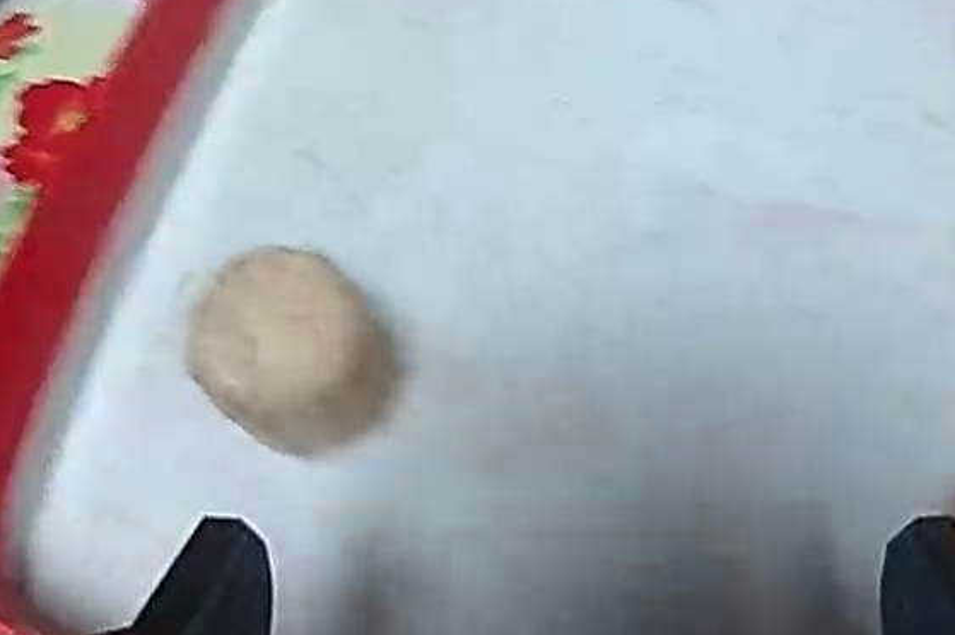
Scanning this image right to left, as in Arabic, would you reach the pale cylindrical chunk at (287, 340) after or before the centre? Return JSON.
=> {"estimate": "after"}
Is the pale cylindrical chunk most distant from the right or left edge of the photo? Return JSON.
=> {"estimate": "right"}
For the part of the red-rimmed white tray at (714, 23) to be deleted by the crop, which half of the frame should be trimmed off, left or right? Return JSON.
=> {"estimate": "right"}
